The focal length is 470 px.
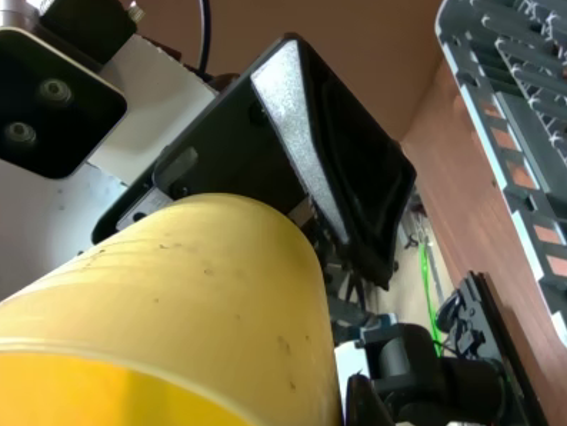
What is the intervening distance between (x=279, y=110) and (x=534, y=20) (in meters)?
0.49

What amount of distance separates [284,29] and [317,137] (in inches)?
25.39

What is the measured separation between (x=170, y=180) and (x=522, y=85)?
40.8 cm

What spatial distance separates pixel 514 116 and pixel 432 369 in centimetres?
26.3

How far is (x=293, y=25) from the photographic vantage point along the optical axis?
0.71m

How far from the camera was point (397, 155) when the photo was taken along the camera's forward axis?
155 mm

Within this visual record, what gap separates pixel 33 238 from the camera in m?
3.21

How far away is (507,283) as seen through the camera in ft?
1.63

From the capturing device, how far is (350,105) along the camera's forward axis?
0.15 m

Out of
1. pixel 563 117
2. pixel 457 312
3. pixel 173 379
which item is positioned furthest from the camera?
pixel 457 312

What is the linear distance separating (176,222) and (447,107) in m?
0.70

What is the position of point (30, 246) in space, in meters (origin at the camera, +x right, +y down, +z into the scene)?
(-1.644, 0.223, 3.236)

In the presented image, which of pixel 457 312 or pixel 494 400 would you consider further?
pixel 457 312

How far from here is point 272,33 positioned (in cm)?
71.4

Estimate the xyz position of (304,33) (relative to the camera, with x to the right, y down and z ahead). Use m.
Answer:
(0.035, -0.275, 0.719)

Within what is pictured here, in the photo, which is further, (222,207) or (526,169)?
(526,169)

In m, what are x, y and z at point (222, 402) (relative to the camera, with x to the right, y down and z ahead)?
(-0.008, 0.025, 0.063)

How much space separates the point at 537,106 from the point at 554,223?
100mm

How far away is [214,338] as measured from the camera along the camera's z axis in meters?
0.07

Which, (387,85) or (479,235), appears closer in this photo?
(479,235)

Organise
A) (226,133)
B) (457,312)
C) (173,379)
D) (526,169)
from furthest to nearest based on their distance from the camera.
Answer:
(457,312)
(526,169)
(226,133)
(173,379)

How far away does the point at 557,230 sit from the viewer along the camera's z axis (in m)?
0.36

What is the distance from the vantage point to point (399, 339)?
41.5 centimetres
